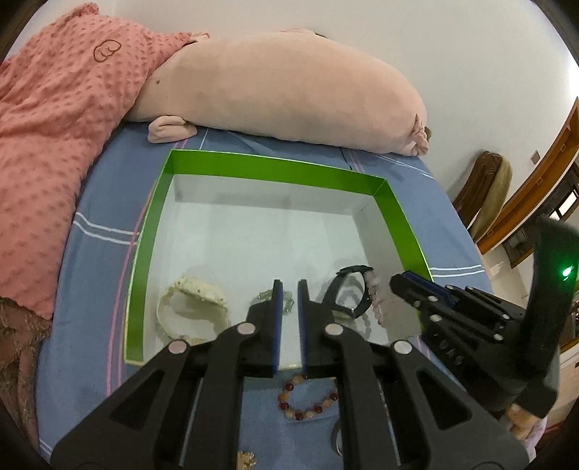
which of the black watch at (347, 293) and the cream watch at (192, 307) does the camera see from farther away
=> The black watch
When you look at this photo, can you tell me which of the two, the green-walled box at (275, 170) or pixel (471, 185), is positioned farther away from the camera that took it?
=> Pixel (471, 185)
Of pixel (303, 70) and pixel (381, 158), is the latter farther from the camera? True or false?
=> True
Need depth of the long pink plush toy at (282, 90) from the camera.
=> About 30.6 centimeters
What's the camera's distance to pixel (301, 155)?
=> About 38.4 centimeters
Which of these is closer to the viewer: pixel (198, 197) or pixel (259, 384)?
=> Pixel (259, 384)
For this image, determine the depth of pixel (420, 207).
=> About 41.1 centimeters
